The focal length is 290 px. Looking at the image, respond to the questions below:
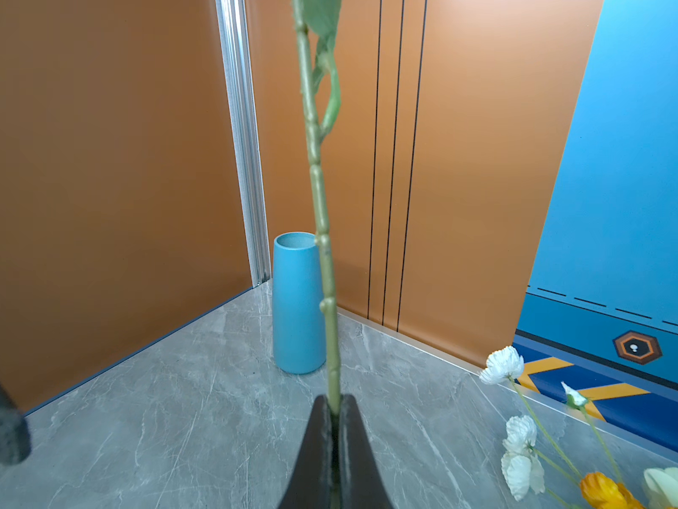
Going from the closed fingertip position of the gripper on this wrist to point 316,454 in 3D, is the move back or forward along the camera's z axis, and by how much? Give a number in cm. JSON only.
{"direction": "back", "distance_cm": 2.6}

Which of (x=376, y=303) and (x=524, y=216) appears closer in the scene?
(x=524, y=216)

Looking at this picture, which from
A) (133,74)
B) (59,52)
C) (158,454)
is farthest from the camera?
(133,74)

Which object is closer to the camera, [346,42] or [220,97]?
[346,42]

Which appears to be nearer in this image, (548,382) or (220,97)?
(548,382)

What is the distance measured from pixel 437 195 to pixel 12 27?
645 millimetres

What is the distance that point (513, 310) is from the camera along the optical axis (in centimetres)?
47.2

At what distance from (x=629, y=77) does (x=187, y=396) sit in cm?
70.5

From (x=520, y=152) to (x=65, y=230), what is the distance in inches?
28.17

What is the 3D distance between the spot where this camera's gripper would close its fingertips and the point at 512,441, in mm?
365

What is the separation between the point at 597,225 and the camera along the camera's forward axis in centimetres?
37.6

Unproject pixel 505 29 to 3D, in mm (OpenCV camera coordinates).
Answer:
(215, -272, 363)

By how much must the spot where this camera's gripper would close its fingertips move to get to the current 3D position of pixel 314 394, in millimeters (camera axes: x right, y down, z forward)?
(-38, 160, 363)

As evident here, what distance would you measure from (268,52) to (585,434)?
816mm

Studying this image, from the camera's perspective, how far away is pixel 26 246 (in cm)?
43.3

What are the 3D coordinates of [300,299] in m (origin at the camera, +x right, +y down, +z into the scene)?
(-0.059, 0.064, 0.436)

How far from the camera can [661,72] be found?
304 mm

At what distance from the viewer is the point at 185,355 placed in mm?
533

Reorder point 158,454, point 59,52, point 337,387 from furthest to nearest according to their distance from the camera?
point 59,52
point 158,454
point 337,387

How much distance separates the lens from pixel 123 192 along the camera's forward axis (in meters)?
0.520

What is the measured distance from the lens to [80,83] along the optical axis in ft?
1.433

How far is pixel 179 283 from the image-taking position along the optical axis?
25.54 inches

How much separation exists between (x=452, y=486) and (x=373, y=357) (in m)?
0.209

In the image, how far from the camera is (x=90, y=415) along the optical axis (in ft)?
1.403

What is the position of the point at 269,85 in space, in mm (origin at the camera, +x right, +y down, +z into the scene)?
(-153, -346, 613)

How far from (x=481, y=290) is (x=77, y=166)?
27.57 inches

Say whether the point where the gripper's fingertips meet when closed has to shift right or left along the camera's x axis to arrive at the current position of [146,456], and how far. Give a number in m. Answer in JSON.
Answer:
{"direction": "left", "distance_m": 0.249}
